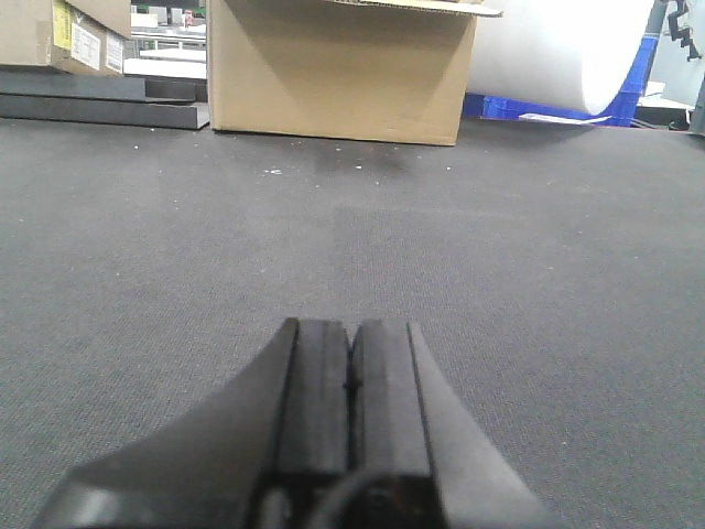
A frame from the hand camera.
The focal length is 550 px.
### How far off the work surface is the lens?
21.0 centimeters

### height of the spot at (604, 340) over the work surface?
0.0 centimeters

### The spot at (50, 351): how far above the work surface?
0.0 centimeters

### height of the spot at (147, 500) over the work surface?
16.2 centimeters

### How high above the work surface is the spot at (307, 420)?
15.2 centimeters

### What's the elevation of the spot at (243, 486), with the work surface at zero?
16.2 centimeters

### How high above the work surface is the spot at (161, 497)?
16.2 centimeters

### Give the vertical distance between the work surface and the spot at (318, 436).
15.1 centimeters

